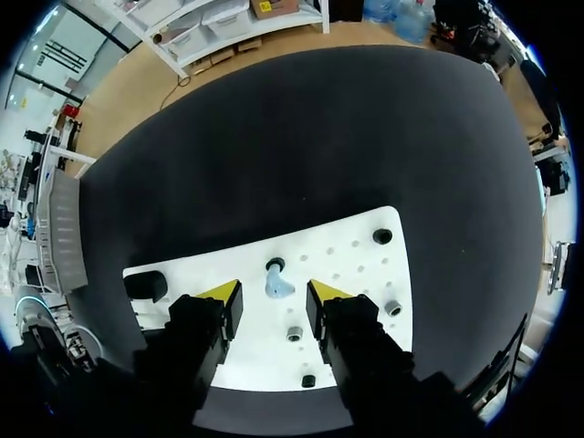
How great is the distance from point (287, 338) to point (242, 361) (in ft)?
0.208

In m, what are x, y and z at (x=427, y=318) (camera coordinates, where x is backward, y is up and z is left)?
(-0.120, -0.098, -0.136)

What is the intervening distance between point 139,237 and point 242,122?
172 millimetres

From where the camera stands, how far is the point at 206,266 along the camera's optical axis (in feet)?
0.498

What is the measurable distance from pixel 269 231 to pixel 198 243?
6.8 cm

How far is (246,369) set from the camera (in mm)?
140

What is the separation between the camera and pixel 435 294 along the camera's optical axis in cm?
12.0

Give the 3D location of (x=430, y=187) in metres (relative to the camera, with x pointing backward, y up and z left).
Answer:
(-0.129, 0.022, -0.129)

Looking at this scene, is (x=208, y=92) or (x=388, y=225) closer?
(x=388, y=225)

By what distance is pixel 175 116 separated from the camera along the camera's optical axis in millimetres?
180

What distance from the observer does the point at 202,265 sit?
0.153 metres

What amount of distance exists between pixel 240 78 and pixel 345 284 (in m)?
0.222

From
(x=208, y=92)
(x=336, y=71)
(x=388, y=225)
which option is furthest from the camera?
(x=208, y=92)

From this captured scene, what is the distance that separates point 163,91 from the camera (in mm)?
1167

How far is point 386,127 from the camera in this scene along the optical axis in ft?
0.454

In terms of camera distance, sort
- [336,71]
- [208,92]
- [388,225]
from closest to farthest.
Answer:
[388,225] → [336,71] → [208,92]

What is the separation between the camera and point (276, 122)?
0.157 metres

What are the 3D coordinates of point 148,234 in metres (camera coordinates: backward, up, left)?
(-0.177, -0.023, 0.146)

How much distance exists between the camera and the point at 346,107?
0.146m

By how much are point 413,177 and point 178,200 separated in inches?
8.50

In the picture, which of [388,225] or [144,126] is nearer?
[388,225]

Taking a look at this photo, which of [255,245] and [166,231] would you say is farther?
[166,231]

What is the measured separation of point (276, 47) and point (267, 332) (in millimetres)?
1532
